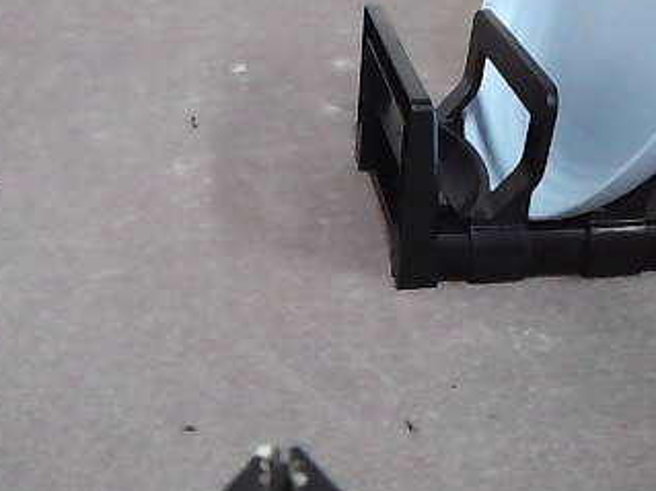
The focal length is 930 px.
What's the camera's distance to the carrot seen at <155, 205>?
No carrot in view, so I can't say.

